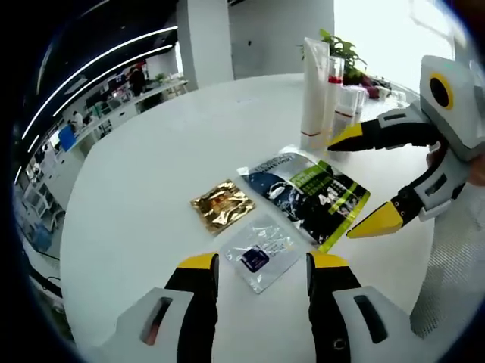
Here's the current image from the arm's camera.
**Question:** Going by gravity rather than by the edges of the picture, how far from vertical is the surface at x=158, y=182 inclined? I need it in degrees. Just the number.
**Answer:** 90

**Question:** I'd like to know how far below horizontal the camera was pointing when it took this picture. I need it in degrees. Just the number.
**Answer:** 44

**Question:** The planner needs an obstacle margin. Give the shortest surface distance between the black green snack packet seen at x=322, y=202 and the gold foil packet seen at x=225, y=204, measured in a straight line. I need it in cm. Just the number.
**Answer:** 1.4

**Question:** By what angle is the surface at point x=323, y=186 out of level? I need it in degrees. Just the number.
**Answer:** 2

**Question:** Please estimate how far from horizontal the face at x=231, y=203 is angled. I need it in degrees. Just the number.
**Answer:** 0

